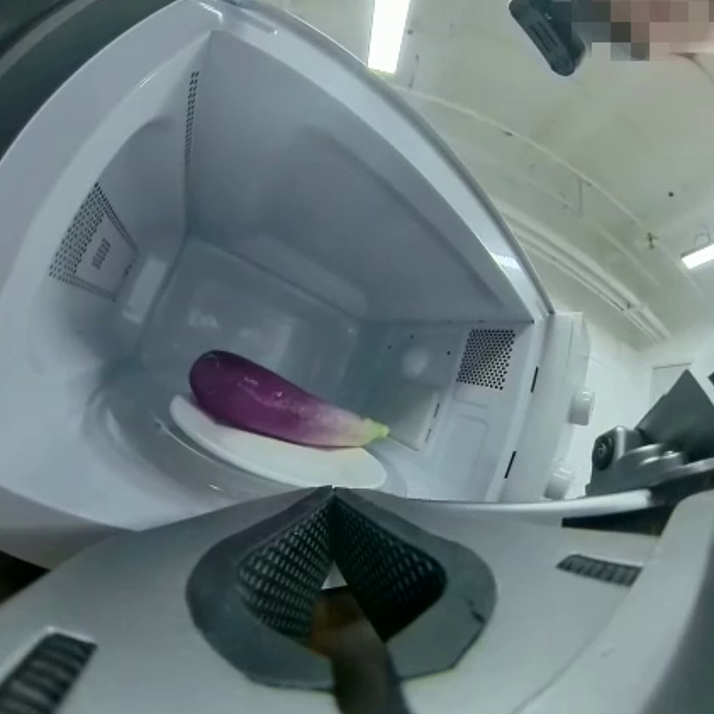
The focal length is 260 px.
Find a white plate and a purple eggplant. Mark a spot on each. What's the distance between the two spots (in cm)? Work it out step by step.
White plate: at (295, 465), depth: about 14.4 cm
Purple eggplant: at (246, 397), depth: about 15.4 cm
Difference across the image: about 5.1 cm
Depth difference = 15.4 - 14.4 = 1.0 cm
Total distance = sqrt(difference across the image^2 + depth difference^2) = sqrt(5.1^2 + 1.0^2) = 5.2 cm
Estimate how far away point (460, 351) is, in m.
0.237
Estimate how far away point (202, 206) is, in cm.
19.0
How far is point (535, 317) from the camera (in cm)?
18.5
